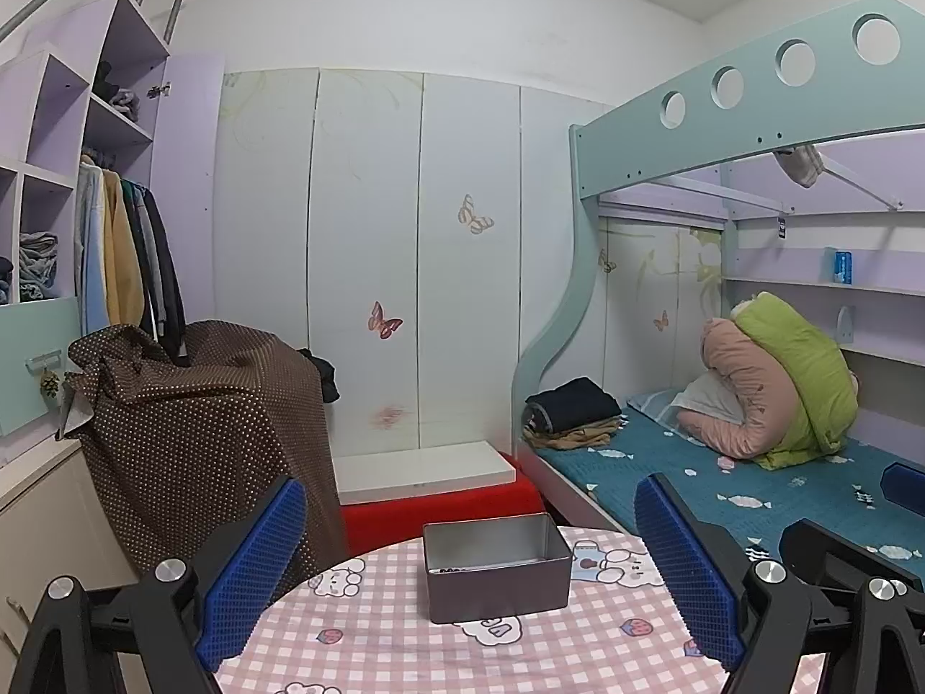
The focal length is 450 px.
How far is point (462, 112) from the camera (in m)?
1.565
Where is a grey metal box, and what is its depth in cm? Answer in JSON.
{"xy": [509, 566], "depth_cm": 39.0}
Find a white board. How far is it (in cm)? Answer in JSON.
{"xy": [470, 137], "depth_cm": 159.1}
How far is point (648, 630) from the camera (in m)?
0.357
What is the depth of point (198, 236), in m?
1.303
